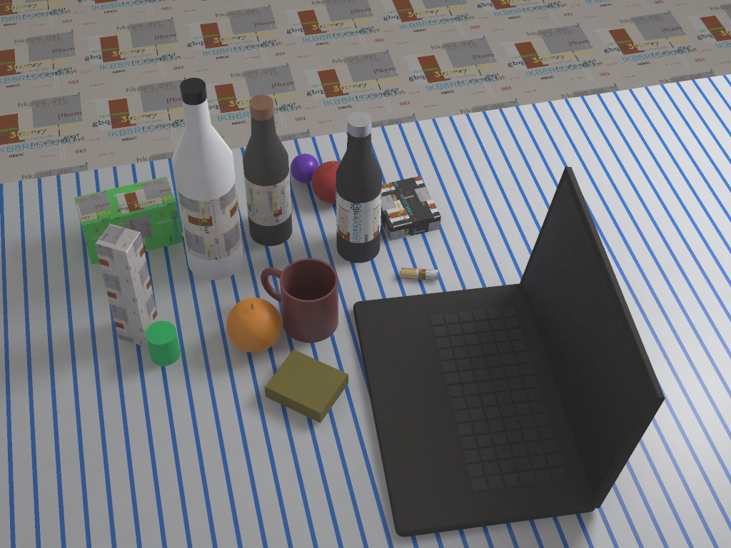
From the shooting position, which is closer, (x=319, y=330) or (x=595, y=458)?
(x=595, y=458)

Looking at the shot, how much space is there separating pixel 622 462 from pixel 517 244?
435mm

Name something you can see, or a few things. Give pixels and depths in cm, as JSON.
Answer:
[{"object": "laptop", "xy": [510, 387], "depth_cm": 137.3}]

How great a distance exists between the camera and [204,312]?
4.805 ft

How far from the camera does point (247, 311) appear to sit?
54.46 inches

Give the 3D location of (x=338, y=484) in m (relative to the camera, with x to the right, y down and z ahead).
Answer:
(-0.032, 0.245, 1.294)

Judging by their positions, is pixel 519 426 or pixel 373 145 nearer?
pixel 519 426

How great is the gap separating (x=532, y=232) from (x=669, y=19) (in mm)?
1719

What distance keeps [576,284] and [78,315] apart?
643 millimetres

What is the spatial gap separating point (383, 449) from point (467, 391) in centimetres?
13.3

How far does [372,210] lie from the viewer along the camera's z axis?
1.46 m

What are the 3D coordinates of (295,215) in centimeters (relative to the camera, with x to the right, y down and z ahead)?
(-9.9, -8.4, 158.6)

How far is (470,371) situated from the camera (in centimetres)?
138.9

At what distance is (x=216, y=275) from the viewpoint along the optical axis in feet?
4.90

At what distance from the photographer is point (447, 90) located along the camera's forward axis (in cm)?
283.5

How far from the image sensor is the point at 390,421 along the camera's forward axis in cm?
133.9

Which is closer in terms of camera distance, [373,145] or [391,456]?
[391,456]

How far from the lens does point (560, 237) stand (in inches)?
53.31
